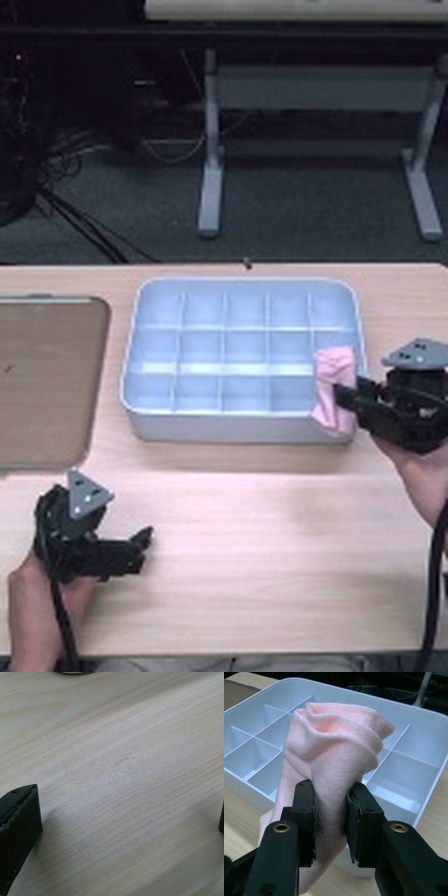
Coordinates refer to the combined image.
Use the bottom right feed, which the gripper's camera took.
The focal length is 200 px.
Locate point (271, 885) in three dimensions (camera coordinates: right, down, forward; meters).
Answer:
(-0.015, 0.023, 0.045)

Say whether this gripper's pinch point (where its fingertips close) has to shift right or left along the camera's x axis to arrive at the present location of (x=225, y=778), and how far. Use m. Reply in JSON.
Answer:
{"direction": "left", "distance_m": 0.142}

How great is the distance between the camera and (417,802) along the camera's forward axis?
11.19 inches

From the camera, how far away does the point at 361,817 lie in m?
0.071

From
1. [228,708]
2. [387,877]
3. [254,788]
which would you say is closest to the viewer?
[387,877]

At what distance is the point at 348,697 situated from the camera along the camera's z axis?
34.6 cm

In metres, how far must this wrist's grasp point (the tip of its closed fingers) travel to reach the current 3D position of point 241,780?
0.138

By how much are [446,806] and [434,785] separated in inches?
4.15

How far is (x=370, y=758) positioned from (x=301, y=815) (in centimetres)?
3.9

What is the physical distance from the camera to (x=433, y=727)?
12.01 inches

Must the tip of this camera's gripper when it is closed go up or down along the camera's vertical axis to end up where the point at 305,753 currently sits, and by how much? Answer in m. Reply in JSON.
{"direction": "up", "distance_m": 0.022}

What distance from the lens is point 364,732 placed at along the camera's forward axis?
0.084 m

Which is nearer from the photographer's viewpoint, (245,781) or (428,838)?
(245,781)

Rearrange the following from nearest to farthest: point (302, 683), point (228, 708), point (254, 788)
1. point (254, 788)
2. point (302, 683)
3. point (228, 708)

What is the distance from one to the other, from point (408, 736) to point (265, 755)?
225 millimetres

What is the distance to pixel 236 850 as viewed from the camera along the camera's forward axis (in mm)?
241

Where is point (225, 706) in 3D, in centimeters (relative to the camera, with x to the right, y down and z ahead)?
(-26.6, -18.8, 45.7)

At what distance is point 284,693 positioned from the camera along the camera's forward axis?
1.281 ft

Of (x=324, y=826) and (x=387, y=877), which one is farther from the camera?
(x=324, y=826)

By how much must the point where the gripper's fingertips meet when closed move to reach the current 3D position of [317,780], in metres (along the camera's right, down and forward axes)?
(-0.003, -0.010, -0.022)

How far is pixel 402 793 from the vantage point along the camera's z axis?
0.992 ft

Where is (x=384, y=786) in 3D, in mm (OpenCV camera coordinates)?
(70, 3, 311)

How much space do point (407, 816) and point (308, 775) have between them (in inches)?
6.22

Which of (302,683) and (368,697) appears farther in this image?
(302,683)

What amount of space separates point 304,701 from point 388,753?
0.203 metres

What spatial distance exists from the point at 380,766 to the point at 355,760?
0.186 meters

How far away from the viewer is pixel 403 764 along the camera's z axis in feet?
0.921
